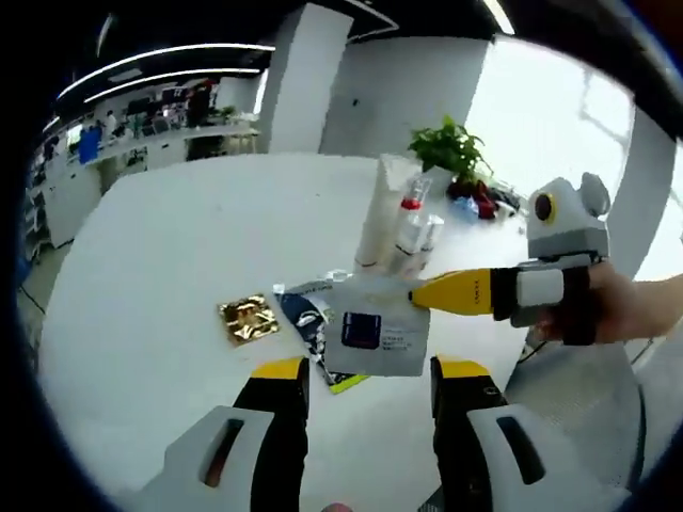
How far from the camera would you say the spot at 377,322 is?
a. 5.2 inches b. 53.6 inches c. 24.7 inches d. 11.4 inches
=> a
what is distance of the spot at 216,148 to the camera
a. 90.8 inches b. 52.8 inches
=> a
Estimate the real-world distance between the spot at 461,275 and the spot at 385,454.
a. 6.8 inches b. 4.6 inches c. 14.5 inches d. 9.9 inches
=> a
